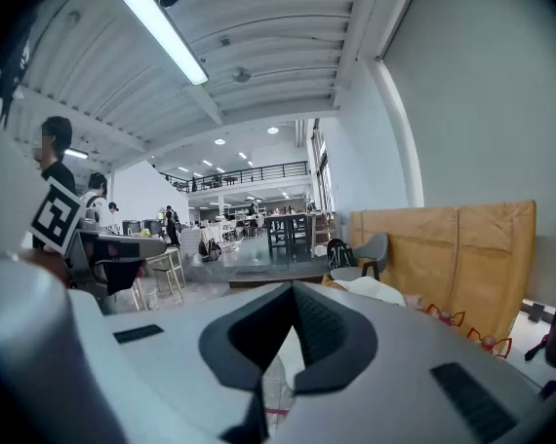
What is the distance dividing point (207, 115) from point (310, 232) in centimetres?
282.5

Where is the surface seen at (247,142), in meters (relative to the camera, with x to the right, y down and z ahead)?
(-1.202, -2.977, 5.056)

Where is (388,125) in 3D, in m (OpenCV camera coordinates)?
(0.921, -0.809, 0.880)

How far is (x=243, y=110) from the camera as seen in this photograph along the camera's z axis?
6.665 feet

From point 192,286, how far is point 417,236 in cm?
303.6

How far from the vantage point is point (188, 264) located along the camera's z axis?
2.679m

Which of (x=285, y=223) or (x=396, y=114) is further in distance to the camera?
(x=285, y=223)

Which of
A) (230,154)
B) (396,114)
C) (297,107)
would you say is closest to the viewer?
(396,114)

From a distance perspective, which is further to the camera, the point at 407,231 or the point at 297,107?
the point at 297,107

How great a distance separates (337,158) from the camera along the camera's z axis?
2.489 metres

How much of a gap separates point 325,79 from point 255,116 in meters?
1.214

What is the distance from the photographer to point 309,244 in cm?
278.2

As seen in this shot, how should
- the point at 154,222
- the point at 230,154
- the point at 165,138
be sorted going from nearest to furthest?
the point at 165,138, the point at 154,222, the point at 230,154

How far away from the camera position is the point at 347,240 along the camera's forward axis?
2157 mm

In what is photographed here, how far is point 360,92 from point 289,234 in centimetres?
246.7

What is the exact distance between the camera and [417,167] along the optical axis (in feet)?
2.719

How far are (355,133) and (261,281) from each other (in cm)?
237.1

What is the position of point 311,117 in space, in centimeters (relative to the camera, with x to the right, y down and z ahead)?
(53.7, -174.4, 205.3)

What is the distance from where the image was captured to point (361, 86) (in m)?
1.056

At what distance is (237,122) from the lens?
2070 millimetres

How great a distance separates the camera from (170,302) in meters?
1.772

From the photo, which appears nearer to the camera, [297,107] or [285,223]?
[297,107]

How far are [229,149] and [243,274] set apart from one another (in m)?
4.716
